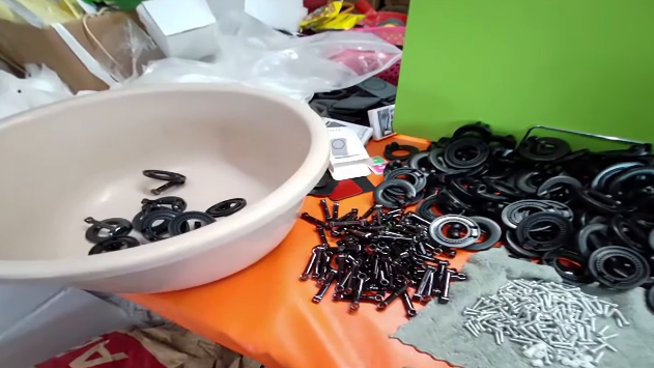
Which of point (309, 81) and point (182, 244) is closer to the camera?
point (182, 244)

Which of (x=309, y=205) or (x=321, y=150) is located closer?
(x=321, y=150)

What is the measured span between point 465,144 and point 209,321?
1.507 ft

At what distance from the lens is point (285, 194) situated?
0.28 m

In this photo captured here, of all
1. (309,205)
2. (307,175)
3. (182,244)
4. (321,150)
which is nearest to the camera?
(182,244)

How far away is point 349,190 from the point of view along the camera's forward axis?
0.50 meters

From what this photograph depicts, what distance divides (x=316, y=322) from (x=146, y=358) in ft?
1.62

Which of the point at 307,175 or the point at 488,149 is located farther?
the point at 488,149

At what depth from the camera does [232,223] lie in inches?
9.72

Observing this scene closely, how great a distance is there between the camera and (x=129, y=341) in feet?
1.86

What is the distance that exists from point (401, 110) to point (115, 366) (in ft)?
2.60

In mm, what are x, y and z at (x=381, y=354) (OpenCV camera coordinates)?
(52, 208, 260)

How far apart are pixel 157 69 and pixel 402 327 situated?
585 mm

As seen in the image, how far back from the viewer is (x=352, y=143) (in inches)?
21.80

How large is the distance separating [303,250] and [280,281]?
2.44 inches

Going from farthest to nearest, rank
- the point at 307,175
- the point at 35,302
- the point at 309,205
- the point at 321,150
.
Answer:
1. the point at 35,302
2. the point at 309,205
3. the point at 321,150
4. the point at 307,175

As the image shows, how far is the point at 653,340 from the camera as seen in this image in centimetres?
26.5

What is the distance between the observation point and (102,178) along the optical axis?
47.2 centimetres

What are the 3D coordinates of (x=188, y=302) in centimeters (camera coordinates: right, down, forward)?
(-15.6, 17.1, 33.2)

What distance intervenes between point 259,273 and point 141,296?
141 millimetres

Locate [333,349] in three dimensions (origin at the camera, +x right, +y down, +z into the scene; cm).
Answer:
(0.6, 20.5, 26.8)

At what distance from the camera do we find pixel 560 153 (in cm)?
46.0

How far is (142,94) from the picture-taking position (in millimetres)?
488
